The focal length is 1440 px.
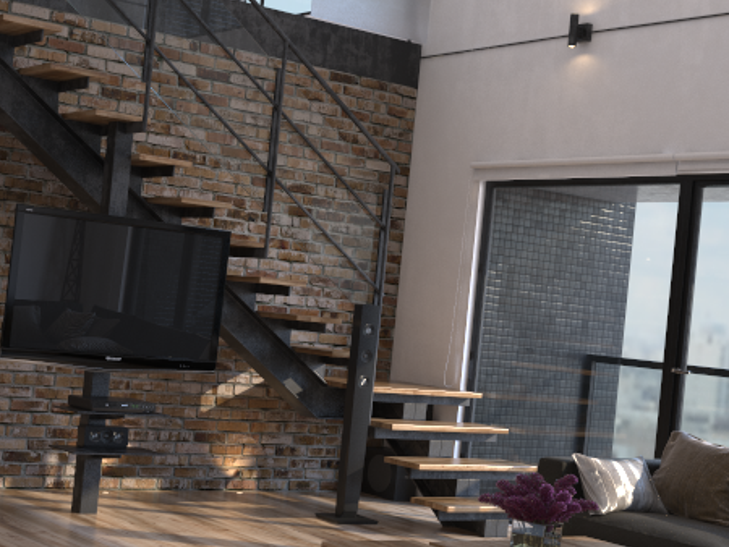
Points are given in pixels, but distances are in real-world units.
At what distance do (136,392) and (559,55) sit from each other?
315 centimetres

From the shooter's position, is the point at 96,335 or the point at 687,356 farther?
the point at 687,356

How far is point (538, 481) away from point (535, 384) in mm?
3434

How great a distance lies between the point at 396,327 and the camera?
371 inches

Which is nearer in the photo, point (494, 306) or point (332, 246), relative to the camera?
point (332, 246)

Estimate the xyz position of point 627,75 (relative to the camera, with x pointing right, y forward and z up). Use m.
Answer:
(1.45, 8.02, 1.09)

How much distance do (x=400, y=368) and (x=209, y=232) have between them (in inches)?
91.7

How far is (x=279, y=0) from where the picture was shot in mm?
11043

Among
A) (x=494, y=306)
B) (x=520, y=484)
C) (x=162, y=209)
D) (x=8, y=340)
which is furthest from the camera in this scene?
(x=494, y=306)

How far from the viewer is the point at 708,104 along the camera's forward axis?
7547 mm

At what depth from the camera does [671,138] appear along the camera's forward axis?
7.72 metres

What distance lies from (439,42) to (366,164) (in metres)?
0.93

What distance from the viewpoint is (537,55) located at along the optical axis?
8.61 metres

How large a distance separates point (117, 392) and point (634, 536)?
3.37 meters

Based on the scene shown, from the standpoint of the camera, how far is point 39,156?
7.43 meters

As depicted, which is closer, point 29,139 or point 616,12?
point 29,139

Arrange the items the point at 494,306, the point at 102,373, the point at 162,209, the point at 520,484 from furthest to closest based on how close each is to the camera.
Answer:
the point at 494,306
the point at 162,209
the point at 102,373
the point at 520,484

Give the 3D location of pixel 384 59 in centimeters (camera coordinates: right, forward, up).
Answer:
(13, 930, 138)

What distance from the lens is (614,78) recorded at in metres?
8.09

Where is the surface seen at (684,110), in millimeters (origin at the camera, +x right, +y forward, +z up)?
(1688, 7672, 859)

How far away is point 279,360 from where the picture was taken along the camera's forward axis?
8329 millimetres

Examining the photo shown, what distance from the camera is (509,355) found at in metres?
8.65

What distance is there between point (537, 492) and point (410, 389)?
11.1 feet
